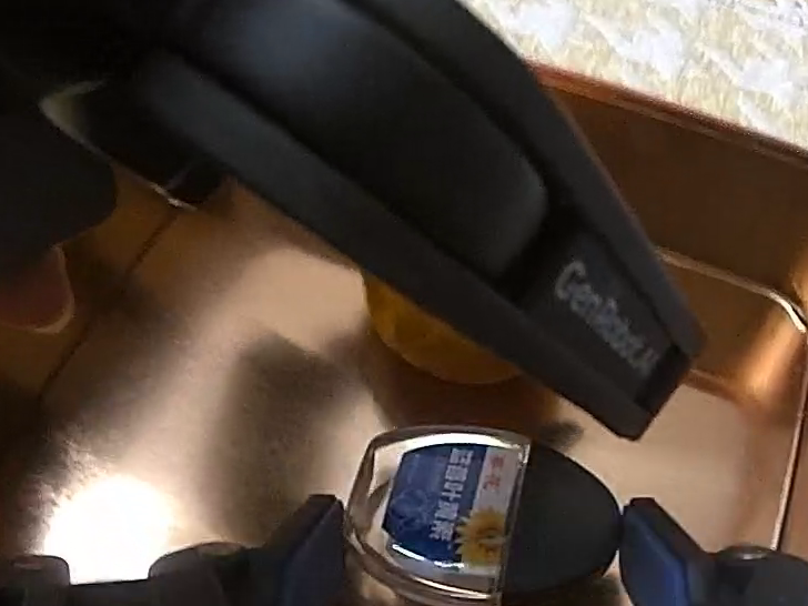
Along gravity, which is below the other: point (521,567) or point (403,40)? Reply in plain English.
Point (521,567) is lower.

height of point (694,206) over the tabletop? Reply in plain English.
It's 3.7 cm up.

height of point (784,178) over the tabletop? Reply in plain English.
Its height is 5.6 cm.

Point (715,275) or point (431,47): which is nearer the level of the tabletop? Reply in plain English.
Point (715,275) is lower.

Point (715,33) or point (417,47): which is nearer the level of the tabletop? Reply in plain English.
Point (715,33) is lower.

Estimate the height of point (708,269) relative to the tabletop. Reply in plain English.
Its height is 1.8 cm.

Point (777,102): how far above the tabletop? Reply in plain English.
It's 0.0 cm up.

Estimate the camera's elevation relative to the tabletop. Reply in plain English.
The camera is at 18.6 cm.

